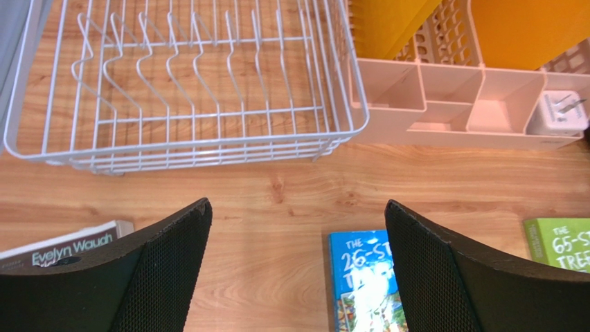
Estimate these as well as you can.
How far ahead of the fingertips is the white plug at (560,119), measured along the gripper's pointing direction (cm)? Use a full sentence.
In the gripper's forward direction, the gap from the tips to the white plug at (560,119) measures 20.5 cm.
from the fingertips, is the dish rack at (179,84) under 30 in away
yep
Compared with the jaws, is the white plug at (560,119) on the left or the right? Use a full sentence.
Horizontally, the white plug at (560,119) is offset from the gripper to the right.
